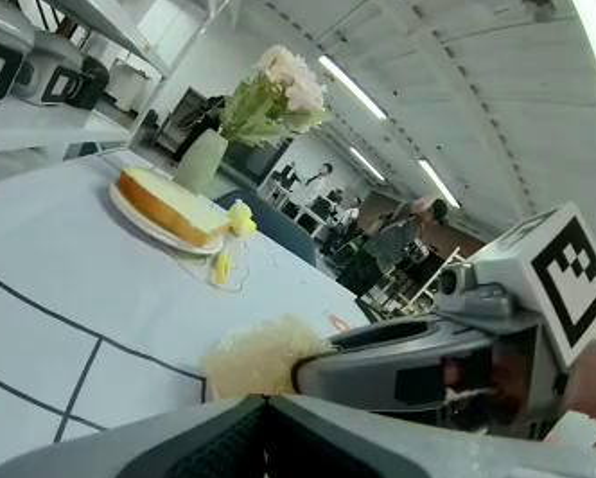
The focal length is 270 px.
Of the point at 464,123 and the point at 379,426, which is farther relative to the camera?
the point at 464,123

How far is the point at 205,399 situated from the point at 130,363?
50 mm

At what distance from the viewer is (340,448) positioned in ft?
0.205

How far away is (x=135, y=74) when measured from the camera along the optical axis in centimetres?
352.9

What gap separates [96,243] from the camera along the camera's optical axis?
18.5cm

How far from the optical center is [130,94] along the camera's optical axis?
3.655 m

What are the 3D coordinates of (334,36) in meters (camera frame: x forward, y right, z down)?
(3.251, 0.547, -2.713)

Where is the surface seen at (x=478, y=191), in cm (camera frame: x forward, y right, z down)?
(407.2, 293.2, -80.2)

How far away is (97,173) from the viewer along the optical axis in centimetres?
28.7

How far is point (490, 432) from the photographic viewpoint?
0.124 metres

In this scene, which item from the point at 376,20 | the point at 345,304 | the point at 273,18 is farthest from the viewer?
the point at 273,18

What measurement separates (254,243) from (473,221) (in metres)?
5.180

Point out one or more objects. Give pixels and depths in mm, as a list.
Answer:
- scrubber (261, 354): 145 mm

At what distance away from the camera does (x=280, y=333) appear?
0.501ft

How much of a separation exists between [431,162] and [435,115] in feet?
4.107

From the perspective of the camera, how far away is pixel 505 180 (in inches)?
119.41

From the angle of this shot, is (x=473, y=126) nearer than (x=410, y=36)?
No

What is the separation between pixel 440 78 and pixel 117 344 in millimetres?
3257
